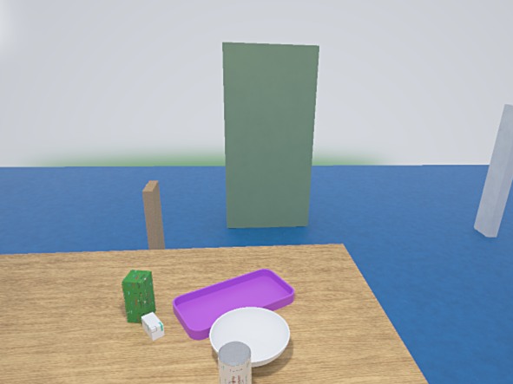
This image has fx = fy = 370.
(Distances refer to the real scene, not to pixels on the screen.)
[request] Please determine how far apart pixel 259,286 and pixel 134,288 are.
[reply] About 14.8 in
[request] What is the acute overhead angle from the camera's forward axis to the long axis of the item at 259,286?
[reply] About 58 deg
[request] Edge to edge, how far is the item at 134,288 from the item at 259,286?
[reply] About 1.9 in
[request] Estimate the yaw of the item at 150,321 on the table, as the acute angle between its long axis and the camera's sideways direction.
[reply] About 52 deg
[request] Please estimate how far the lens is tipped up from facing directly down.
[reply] About 70 deg
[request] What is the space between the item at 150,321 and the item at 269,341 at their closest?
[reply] About 5.3 in
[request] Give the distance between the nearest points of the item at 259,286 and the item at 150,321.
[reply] About 2.0 in
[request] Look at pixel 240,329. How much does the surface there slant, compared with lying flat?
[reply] About 37 deg
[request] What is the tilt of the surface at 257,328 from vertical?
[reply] About 54 deg
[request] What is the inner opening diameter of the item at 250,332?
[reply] About 7.2 in
